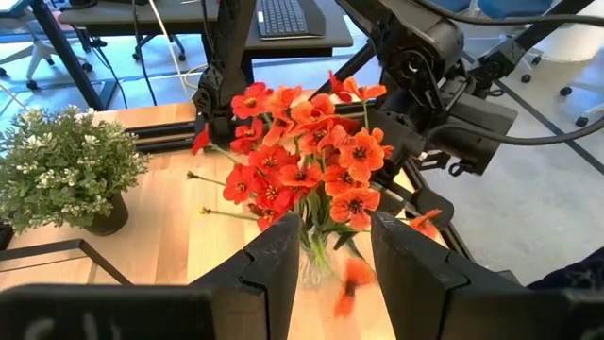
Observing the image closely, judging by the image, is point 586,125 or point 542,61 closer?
point 586,125

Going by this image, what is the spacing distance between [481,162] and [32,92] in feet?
9.633

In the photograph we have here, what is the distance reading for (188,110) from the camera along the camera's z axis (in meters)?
0.751

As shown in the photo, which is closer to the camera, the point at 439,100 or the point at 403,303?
the point at 403,303

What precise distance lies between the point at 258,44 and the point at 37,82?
2380mm

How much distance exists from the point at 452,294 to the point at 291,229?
4.5cm

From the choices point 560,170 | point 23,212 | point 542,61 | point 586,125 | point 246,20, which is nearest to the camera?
point 23,212

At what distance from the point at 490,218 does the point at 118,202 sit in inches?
68.69

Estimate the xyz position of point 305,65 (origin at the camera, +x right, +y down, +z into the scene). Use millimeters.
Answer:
(5, -858, 2442)

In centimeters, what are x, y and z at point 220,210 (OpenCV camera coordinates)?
(-15.5, 6.8, 56.2)

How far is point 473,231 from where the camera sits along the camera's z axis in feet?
5.179

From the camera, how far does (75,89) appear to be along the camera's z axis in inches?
88.20

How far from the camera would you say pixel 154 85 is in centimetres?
229.6

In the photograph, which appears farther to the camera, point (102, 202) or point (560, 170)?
point (560, 170)

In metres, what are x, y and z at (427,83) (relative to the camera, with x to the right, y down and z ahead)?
(0.121, -0.087, 0.298)

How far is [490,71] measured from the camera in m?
0.688

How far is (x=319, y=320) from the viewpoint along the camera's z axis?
0.432 meters

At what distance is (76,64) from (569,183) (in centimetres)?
309.2

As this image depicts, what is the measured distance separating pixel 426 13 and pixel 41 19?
216.7 centimetres

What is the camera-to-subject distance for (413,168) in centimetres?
64.1

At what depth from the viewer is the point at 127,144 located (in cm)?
46.0

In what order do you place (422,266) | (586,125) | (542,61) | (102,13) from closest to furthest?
(422,266) < (102,13) < (586,125) < (542,61)

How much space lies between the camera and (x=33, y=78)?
230.9cm
